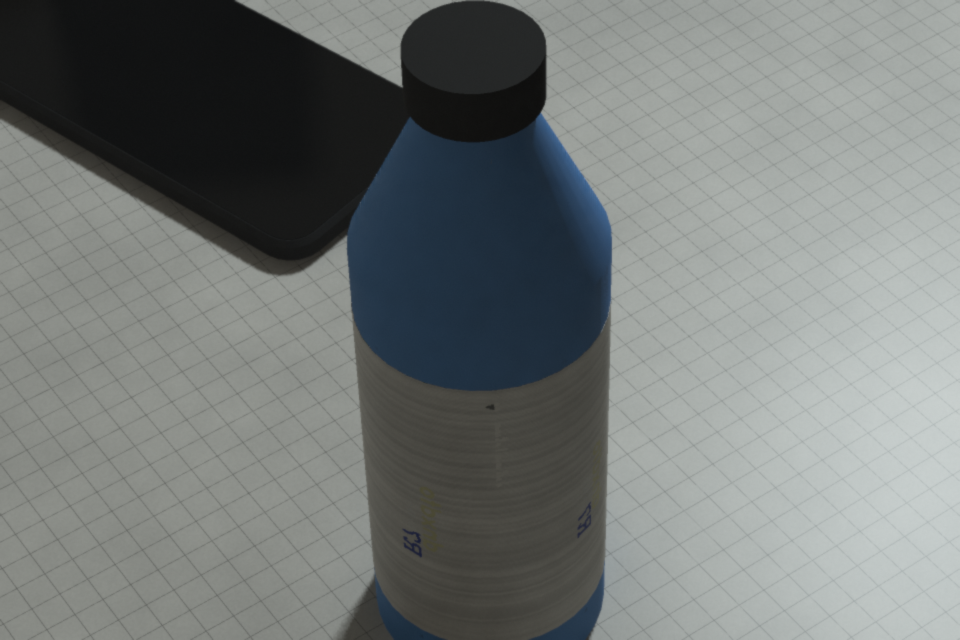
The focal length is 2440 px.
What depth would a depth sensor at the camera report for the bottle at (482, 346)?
The camera is 20.6 in from the bottle at (482, 346).

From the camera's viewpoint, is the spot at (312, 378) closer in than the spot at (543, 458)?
No

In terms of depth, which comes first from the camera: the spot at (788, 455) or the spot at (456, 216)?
Should be the spot at (456, 216).

